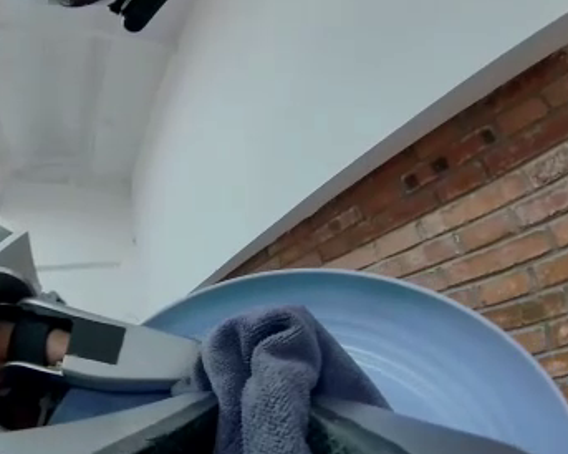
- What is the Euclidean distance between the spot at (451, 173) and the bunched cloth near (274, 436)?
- 628 mm
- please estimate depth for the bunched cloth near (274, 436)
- 65 mm
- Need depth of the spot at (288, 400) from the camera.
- 72 mm
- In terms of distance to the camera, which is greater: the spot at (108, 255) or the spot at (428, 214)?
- the spot at (108, 255)
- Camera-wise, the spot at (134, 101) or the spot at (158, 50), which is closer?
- the spot at (158, 50)
